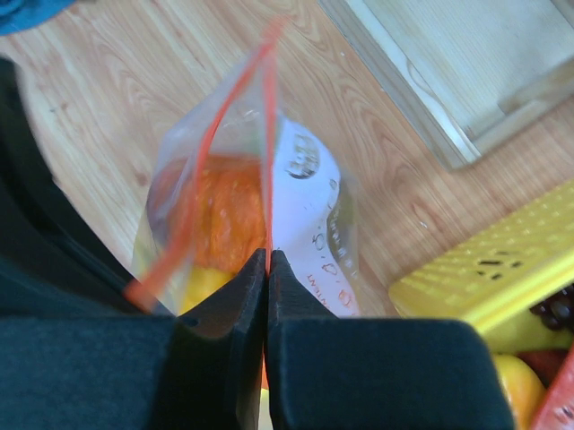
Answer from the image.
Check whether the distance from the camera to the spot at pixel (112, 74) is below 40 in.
Yes

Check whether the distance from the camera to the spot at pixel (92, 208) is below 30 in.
Yes

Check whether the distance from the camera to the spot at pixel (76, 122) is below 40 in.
Yes

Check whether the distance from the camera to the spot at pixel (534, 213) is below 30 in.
Yes

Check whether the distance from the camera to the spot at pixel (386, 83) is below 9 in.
No

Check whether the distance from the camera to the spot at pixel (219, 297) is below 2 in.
No

